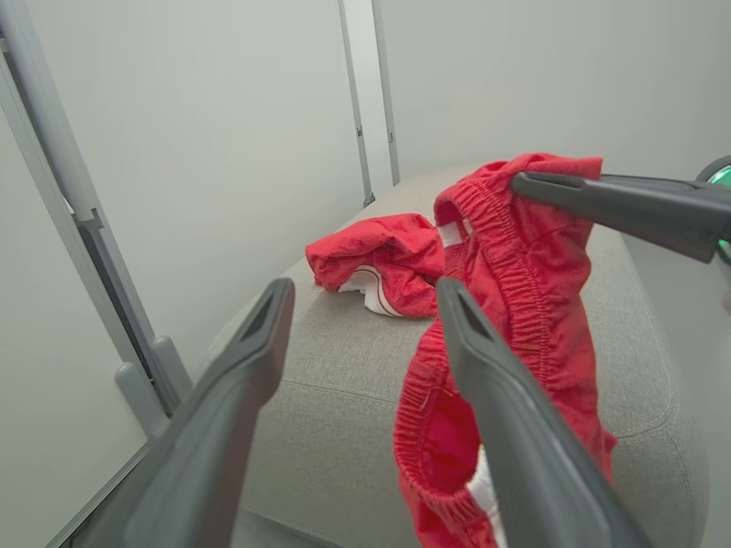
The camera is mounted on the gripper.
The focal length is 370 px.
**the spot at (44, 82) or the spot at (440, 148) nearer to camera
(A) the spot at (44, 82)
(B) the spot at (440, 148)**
(A) the spot at (44, 82)

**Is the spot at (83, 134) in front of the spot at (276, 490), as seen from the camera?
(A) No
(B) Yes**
(A) No

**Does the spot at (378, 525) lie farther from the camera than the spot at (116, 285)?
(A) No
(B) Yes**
(A) No

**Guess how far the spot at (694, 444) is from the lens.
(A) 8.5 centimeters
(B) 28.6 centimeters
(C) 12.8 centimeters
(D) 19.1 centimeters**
(B) 28.6 centimeters

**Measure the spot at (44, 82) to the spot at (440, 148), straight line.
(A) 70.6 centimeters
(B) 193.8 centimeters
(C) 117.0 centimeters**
(C) 117.0 centimeters

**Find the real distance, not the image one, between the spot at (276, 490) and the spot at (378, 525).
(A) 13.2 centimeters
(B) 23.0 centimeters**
(A) 13.2 centimeters

